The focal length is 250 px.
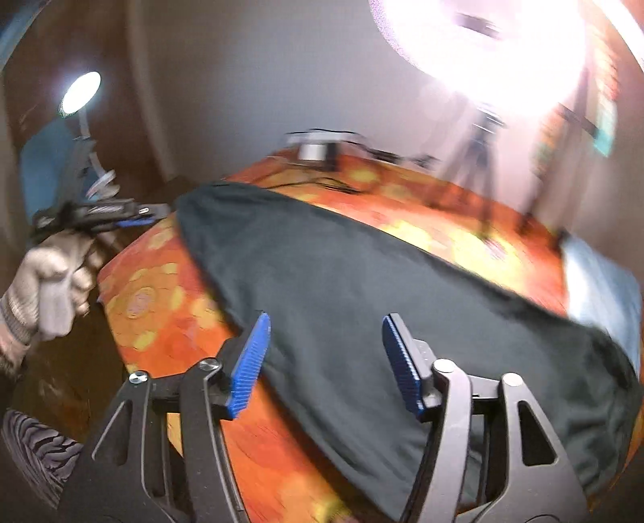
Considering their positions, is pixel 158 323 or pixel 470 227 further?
pixel 470 227

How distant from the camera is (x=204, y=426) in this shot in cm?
4.2

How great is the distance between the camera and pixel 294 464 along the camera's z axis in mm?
157

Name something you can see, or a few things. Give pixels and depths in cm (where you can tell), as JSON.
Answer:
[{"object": "tripod", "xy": [479, 161], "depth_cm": 39.2}, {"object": "folded light blue cloth", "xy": [603, 277]}]

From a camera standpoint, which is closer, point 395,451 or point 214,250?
point 395,451

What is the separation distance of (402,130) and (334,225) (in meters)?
0.317

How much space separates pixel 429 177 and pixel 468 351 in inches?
16.46

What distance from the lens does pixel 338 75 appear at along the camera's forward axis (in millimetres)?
495

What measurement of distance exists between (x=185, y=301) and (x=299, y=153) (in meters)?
0.457

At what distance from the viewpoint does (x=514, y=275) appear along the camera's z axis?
0.946ft

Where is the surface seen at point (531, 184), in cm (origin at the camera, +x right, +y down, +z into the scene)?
(41.8, -14.4, 35.3)

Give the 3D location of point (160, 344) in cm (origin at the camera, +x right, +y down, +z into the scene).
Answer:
(-20.3, 10.9, 24.6)

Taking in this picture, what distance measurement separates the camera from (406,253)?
12.87 inches

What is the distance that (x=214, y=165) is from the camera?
1.083m

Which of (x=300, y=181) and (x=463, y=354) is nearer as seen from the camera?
(x=463, y=354)

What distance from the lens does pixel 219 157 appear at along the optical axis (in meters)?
1.015

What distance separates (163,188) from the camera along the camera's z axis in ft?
4.628

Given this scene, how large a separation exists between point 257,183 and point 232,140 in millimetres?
529
